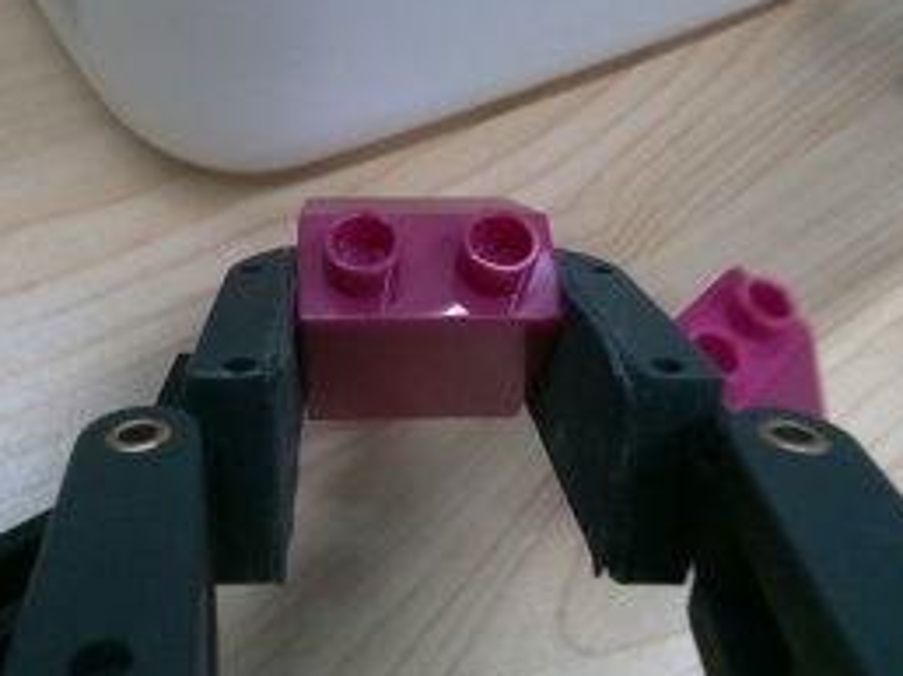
Query: what's the real distance the magenta brick near (743, 320) to the magenta studded block near (428, 274)
In centimetres, please. Number only.
Result: 6.0
Query: What gripper opening do I need for the magenta studded block near (428, 274)? In centimetres, please. Number only.
Result: 3.1
Query: Please tell me whether the magenta brick near (743, 320) or the magenta studded block near (428, 274) is farther from the camera.
Result: magenta brick
